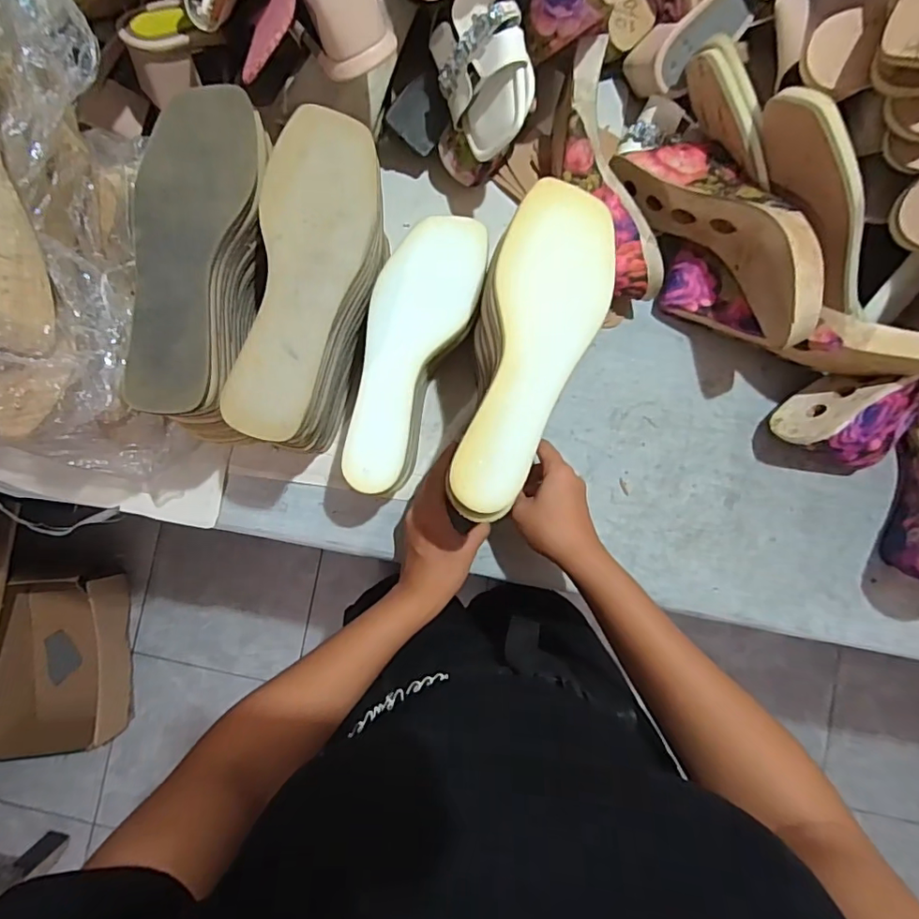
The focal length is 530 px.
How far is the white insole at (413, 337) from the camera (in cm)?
43.4
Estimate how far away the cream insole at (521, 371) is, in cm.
37.5
